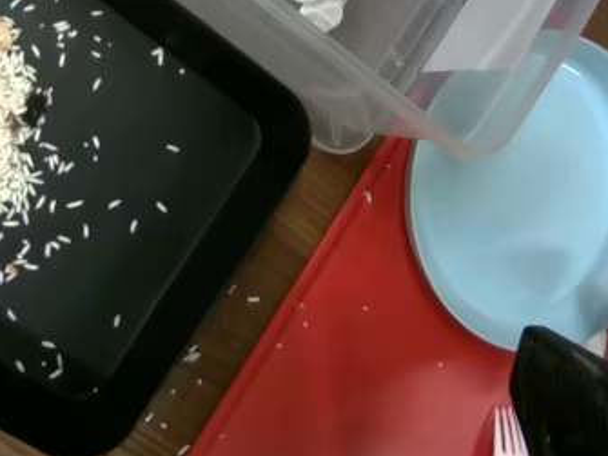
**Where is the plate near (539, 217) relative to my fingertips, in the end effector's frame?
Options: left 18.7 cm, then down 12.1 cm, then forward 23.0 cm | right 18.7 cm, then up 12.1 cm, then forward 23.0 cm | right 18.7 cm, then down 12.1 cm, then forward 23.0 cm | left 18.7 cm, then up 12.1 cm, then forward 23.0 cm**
right 18.7 cm, then down 12.1 cm, then forward 23.0 cm

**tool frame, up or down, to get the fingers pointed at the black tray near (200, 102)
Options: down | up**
down

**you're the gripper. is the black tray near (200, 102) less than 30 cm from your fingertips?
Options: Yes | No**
Yes

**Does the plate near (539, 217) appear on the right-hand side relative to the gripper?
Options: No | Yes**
Yes

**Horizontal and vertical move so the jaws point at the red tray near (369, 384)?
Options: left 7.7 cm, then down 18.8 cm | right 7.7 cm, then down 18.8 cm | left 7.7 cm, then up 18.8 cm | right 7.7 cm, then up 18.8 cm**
right 7.7 cm, then down 18.8 cm

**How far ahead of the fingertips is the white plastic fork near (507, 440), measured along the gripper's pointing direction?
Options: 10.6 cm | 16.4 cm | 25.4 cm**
16.4 cm

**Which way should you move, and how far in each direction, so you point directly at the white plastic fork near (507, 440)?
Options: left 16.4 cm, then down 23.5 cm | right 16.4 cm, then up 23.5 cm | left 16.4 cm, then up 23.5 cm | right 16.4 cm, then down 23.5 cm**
right 16.4 cm, then down 23.5 cm

